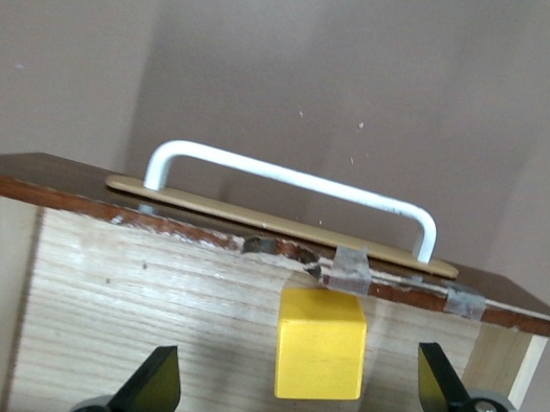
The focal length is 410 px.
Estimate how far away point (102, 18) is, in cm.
33.3
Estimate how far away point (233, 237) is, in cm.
19.1
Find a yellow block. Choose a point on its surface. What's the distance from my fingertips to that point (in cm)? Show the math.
Where the fingertips would meet: pixel (299, 351), depth ≈ 16.4 cm
Yellow block: pixel (322, 327), depth ≈ 22.2 cm
Forward = object depth - fingertip depth = 22.2 - 16.4 = 5.8 cm
Right of the fingertips ≈ 0.9 cm
Down from the fingertips ≈ 0.8 cm
Total distance = √(forward² + right² + down²) = √(5.8² + 0.9² + 0.8²) = 5.9 cm
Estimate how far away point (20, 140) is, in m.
0.35
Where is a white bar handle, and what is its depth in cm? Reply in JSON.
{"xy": [169, 151], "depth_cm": 21.7}
